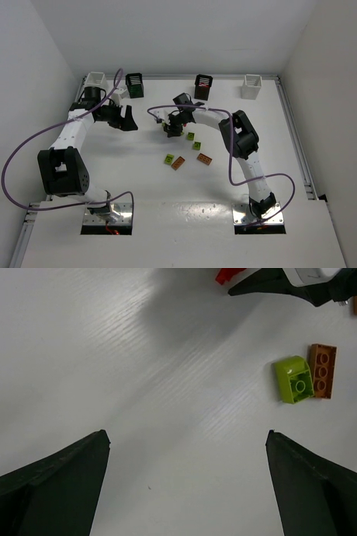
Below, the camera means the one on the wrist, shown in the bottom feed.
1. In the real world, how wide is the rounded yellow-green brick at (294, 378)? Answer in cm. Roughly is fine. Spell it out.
four centimetres
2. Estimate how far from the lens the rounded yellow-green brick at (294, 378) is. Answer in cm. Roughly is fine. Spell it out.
thirty-four centimetres
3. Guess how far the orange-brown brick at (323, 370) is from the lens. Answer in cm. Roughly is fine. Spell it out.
thirty-seven centimetres
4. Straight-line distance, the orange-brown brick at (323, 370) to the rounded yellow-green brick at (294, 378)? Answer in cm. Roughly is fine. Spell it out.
five centimetres
